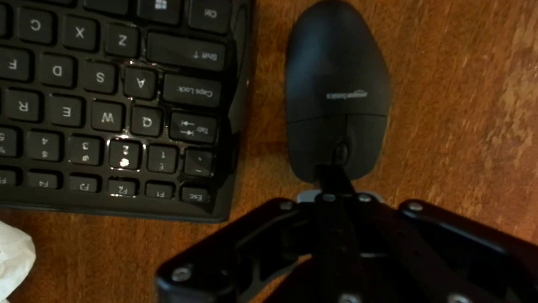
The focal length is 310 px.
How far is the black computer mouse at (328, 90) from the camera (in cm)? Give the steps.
True size ~ 5.8 cm
Opposite edges: (286, 92), (389, 88)
Size in pixels = sqrt((389 - 286)**2 + (92 - 88)**2) = 103 px
Depth = focal length * true size / size in pixels = 310 * 5.8 / 103 = 17.5 cm
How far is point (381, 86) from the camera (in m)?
0.168
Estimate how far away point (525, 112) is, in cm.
21.4
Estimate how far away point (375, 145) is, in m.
0.183
